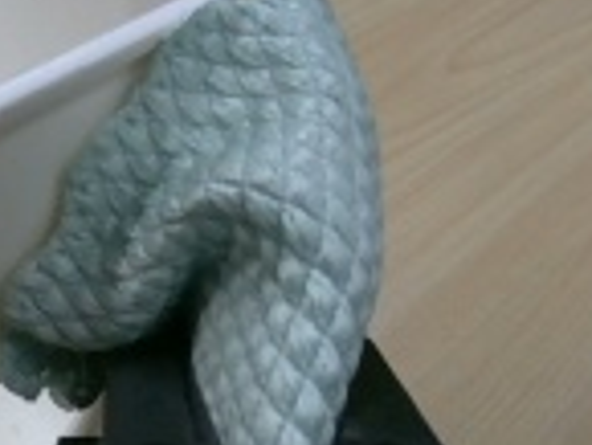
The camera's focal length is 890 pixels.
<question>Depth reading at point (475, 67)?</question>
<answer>Approx. 37.2 centimetres</answer>
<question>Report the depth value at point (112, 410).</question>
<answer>Approx. 8.2 centimetres</answer>
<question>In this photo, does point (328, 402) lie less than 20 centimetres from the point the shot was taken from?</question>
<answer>Yep</answer>
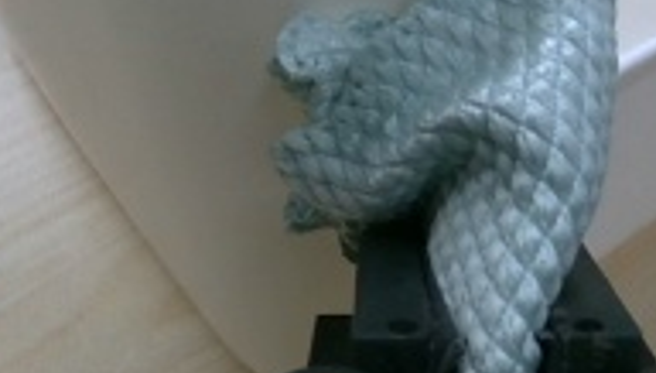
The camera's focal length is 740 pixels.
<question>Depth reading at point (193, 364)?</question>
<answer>Approx. 18.7 centimetres</answer>
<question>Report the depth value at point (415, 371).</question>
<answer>Approx. 7.5 centimetres</answer>
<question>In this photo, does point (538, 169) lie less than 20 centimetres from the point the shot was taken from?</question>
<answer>Yep</answer>
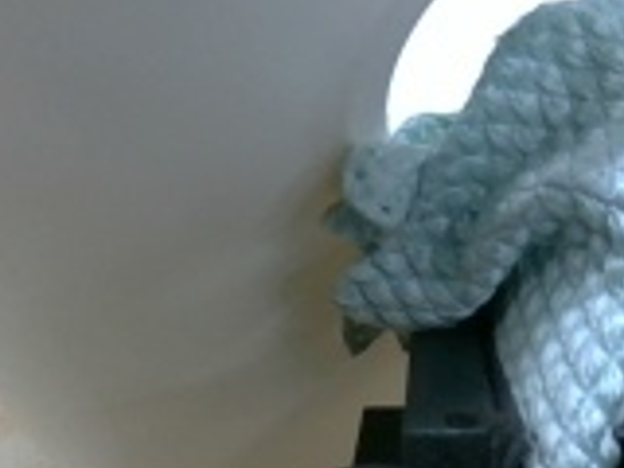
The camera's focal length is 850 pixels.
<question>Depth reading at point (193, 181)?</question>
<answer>Approx. 9.5 centimetres</answer>
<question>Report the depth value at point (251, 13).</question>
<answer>Approx. 8.4 centimetres</answer>
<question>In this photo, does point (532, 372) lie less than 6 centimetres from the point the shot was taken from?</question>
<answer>Nope</answer>
